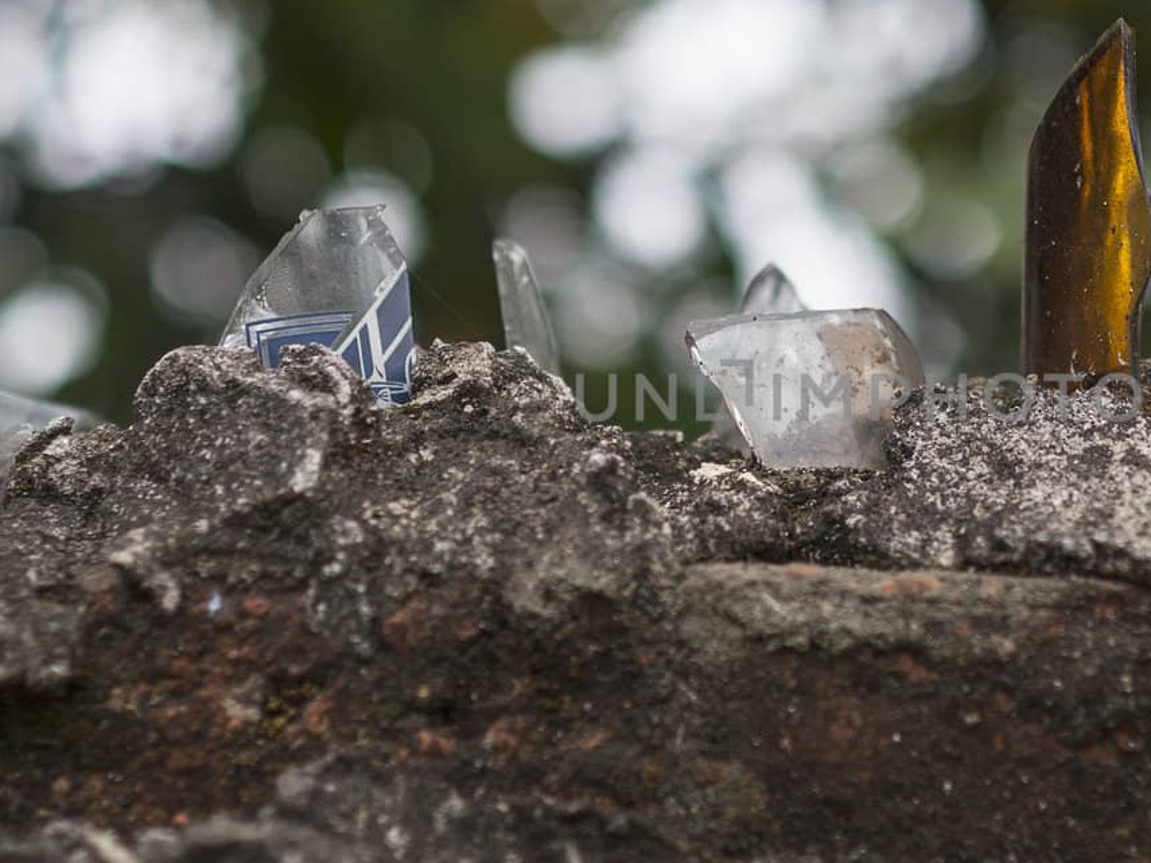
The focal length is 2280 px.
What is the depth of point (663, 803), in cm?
41.2
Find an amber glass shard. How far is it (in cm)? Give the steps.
Location: (1088, 221)
Edges: (1074, 372), (1113, 23)
Apparent size = sqrt((1113 - 1074)**2 + (372 - 23)**2) = 351 px
Physical size ~ 7.4 cm
Distance from the camera = focal length * physical size / apparent size = 2280 * 7.4 / 351 = 48.1 cm
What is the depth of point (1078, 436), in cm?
44.8
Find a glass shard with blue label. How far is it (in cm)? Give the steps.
Location: (334, 299)
Edges: (261, 264), (416, 339)
Apparent size = sqrt((416 - 261)**2 + (339 - 264)**2) = 172 px
Physical size ~ 3.7 cm
Distance from the camera = focal length * physical size / apparent size = 2280 * 3.7 / 172 = 49.0 cm
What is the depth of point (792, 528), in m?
0.442
